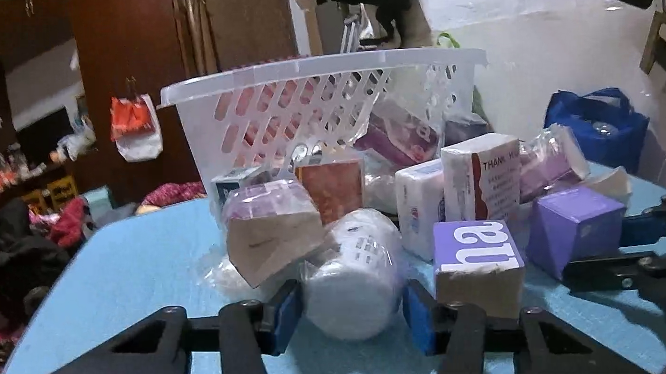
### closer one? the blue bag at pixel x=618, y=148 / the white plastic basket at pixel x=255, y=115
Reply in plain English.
Measured from the camera, the closer of the blue bag at pixel x=618, y=148 and the white plastic basket at pixel x=255, y=115 is the white plastic basket.

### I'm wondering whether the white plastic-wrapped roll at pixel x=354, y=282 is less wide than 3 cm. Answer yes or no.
no

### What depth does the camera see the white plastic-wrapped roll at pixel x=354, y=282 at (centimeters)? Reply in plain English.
The camera sees the white plastic-wrapped roll at pixel x=354, y=282 at a depth of 13.8 cm.

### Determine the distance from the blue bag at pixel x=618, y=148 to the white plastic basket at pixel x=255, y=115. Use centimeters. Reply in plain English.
The straight-line distance between the blue bag at pixel x=618, y=148 and the white plastic basket at pixel x=255, y=115 is 64.8 cm.

